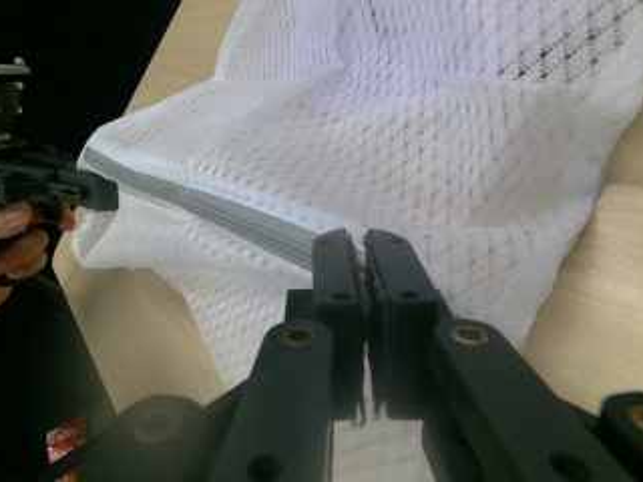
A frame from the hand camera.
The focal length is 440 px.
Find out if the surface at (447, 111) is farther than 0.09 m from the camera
Yes
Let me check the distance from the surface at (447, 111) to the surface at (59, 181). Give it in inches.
My estimate is 8.0 in.
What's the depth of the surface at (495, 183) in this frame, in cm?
Roughly 15.4 cm from the viewpoint.
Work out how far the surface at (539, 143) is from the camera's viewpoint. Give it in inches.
5.8 in or so.
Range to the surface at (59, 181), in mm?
Maybe 236 mm.
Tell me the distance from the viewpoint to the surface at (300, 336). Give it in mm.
Roughly 72 mm.
